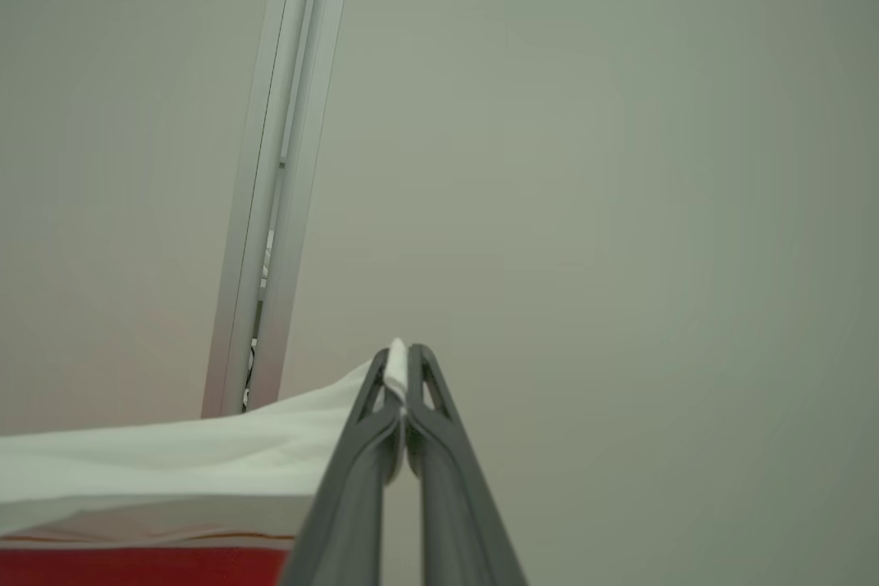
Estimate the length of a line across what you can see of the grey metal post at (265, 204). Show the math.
Real size ≈ 7.6 cm
Edge pixels: (232, 199), (308, 212)
Size in pixels = √((308 − 232)² + (212 − 199)²) = 77 px
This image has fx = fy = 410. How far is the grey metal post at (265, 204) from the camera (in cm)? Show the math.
Distance = focal length × real size ÷ size in pixels = 410 × 7.6 ÷ 77 = 40.5 cm
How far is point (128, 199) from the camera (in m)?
0.40
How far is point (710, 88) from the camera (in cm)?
37.0
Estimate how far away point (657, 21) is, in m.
0.38
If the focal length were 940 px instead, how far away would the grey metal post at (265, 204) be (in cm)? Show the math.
Distance = focal length × real size ÷ size in pixels = 940 × 7.6 ÷ 77 = 92.8 cm
